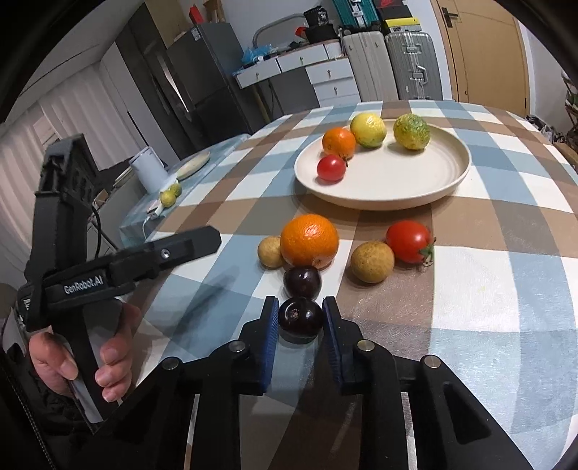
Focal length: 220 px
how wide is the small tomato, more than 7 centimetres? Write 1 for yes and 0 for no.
0
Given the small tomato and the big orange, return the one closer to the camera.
big orange
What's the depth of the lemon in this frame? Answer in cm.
23.4
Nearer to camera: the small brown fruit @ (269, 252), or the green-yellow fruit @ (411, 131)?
small brown fruit
